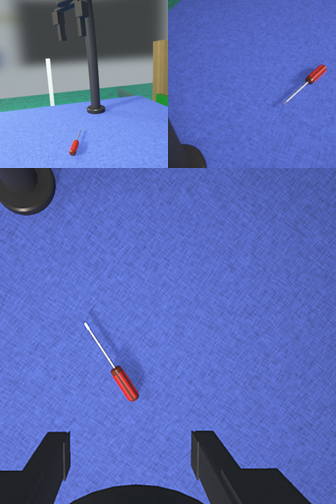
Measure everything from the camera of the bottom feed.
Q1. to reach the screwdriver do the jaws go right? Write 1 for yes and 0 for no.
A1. 0

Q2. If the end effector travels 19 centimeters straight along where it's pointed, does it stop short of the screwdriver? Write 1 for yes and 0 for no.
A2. 1

